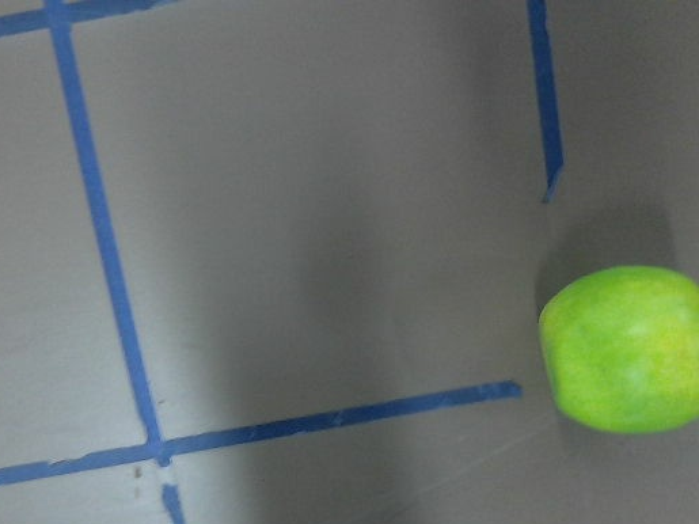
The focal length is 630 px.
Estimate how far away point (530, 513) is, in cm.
36.4
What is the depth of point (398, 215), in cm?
34.0
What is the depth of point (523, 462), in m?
0.36
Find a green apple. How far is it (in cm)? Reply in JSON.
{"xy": [619, 331], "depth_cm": 29.2}
